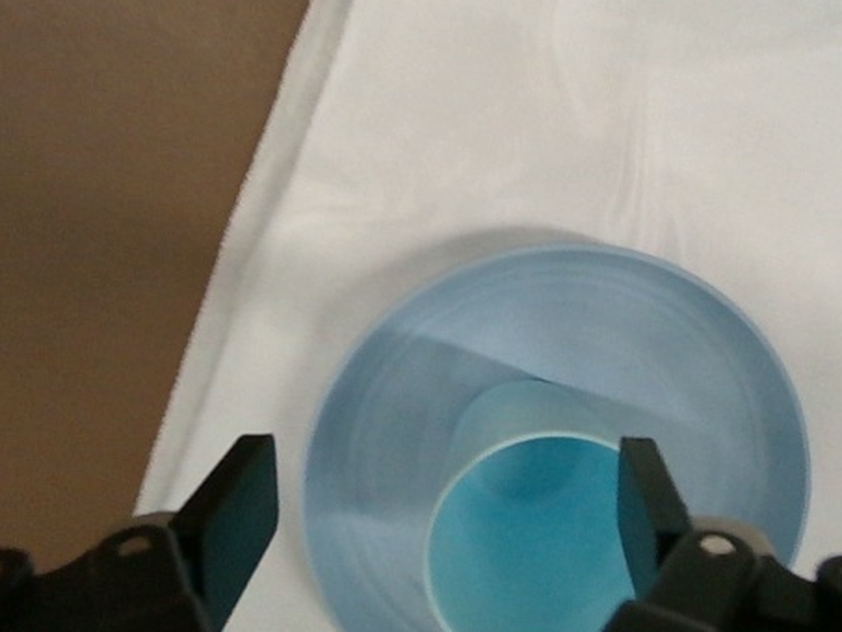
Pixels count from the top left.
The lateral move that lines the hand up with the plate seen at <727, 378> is 0.105 m to the right.
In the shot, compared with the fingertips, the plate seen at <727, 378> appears higher.
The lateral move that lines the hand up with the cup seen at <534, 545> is 0.026 m to the right.
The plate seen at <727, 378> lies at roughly 0.288 m from the camera.
